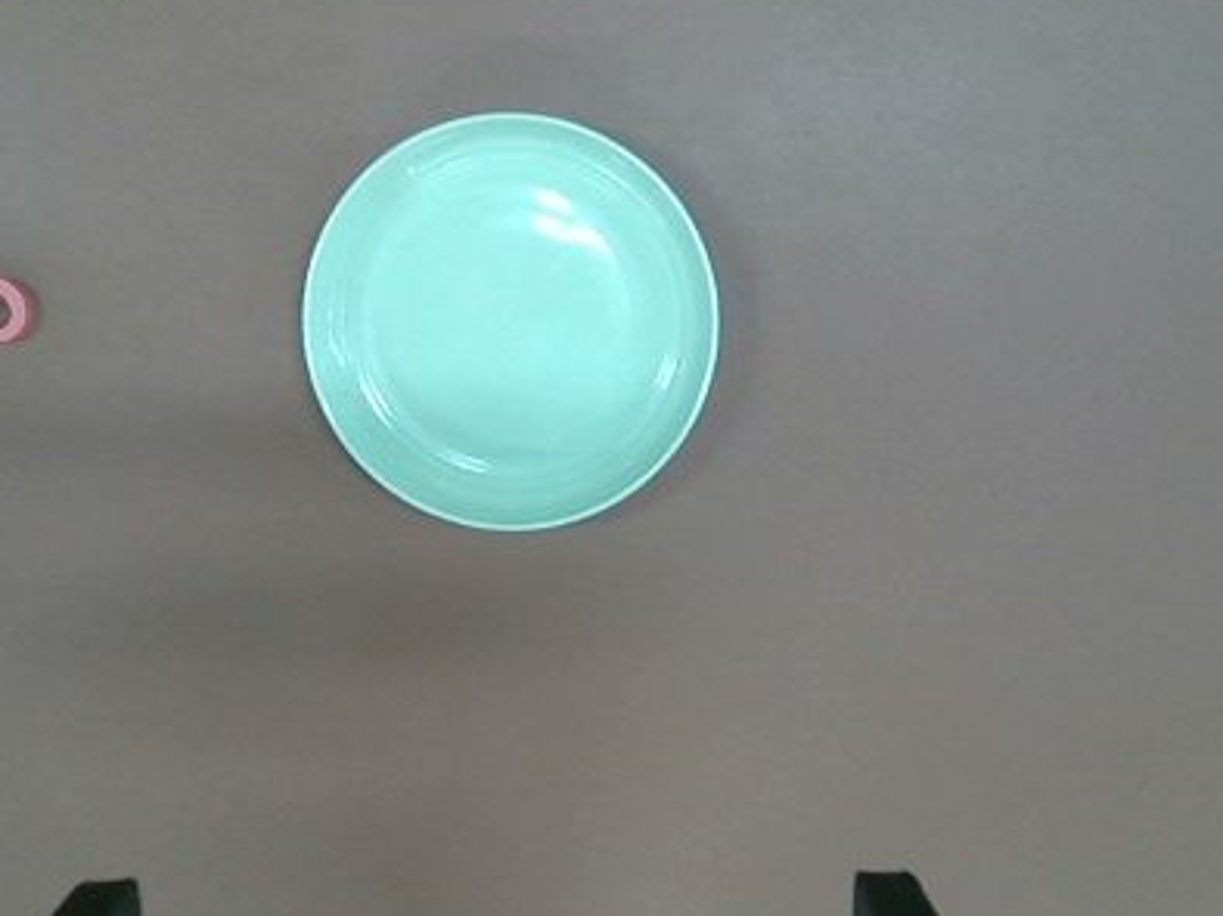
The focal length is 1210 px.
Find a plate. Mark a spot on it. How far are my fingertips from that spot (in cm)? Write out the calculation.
Where the fingertips would meet: pixel (499, 895), depth ~ 16.4 cm
Plate: pixel (513, 284), depth ~ 58.9 cm
Forward = object depth - fingertip depth = 58.9 - 16.4 = 42.5 cm
Right of the fingertips ~ -2.1 cm
Down from the fingertips ~ -14.5 cm
Distance = sqrt(forward**2 + right**2 + down**2) = sqrt(42.5**2 + (-2.1)**2 + (-14.5)**2) = 45.0 cm
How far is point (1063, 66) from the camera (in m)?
0.565
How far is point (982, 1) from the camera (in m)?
0.561
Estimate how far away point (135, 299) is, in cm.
59.9
